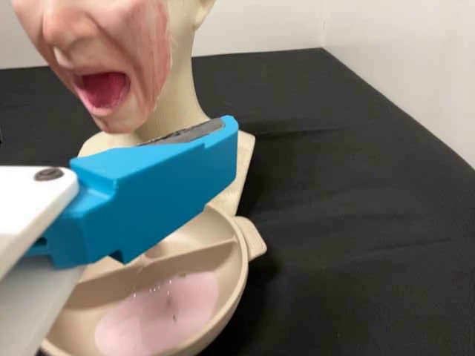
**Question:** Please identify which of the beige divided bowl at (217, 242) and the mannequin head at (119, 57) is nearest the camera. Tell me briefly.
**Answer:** The closer one is the mannequin head.

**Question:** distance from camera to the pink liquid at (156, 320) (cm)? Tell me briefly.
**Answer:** Maybe 27.0 centimeters.

